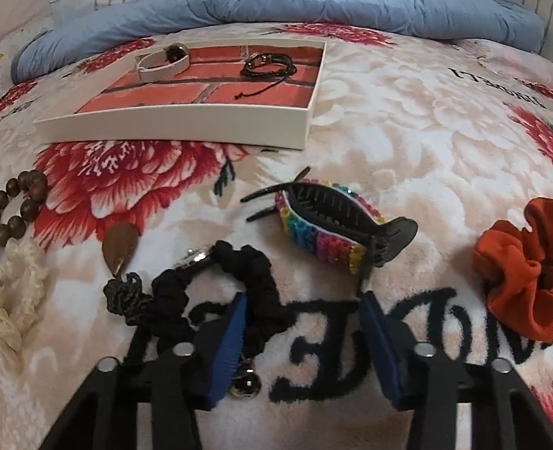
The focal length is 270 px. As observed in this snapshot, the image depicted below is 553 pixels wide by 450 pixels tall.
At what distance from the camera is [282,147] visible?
20.2 cm

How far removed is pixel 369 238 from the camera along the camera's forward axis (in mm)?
111

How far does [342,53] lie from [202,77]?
0.207m

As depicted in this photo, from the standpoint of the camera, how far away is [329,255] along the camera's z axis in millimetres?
126

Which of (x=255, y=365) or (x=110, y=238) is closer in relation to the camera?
(x=255, y=365)

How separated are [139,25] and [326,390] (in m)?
0.934

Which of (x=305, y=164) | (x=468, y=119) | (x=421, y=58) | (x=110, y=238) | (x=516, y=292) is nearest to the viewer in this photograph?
(x=516, y=292)

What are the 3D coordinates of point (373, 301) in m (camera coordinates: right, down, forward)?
(0.039, 0.031, 0.104)

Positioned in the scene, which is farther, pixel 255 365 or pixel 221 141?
pixel 221 141

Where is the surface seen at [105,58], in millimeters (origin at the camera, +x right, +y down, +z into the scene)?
(-457, -424, 506)

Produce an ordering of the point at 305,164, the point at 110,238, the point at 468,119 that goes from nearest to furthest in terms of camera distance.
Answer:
1. the point at 110,238
2. the point at 305,164
3. the point at 468,119

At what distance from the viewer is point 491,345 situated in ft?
0.302

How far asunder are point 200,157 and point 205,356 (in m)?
0.165

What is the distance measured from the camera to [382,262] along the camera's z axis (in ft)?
0.363

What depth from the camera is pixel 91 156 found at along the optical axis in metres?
0.212

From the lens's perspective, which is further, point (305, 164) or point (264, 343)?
point (305, 164)

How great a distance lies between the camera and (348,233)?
0.117 meters

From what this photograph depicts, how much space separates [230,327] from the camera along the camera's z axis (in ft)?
0.292

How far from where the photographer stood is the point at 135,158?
20.7 centimetres

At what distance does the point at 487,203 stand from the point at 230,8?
769 mm

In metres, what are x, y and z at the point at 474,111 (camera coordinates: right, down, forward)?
(0.244, -0.145, 0.253)

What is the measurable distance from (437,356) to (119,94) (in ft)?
1.386

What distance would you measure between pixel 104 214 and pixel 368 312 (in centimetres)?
17.7
